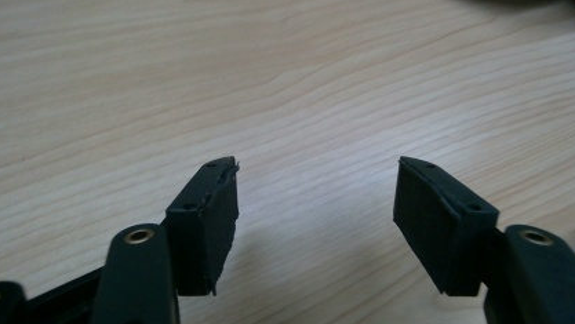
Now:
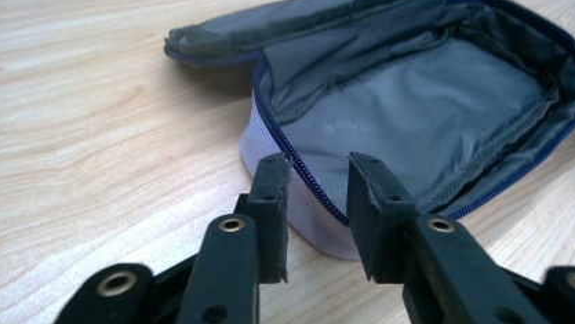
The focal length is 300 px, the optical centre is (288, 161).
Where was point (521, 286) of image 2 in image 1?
on the gripper
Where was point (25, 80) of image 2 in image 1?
out of view
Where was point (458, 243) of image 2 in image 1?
on the gripper
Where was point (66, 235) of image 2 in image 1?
[290, 62]
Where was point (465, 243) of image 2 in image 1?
on the gripper
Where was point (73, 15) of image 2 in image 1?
out of view
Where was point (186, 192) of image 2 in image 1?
[373, 44]
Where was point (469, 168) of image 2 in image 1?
out of view
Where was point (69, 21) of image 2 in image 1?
out of view
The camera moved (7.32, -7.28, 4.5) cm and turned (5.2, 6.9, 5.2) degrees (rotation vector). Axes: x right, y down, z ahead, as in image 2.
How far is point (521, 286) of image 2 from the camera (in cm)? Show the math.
In image 1: it moves with the camera, so can't triangulate
Estimated depth ≈ 6.2 cm
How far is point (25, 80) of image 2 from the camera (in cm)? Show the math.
In image 1: out of view, so can't triangulate
Estimated depth ≈ 19.0 cm
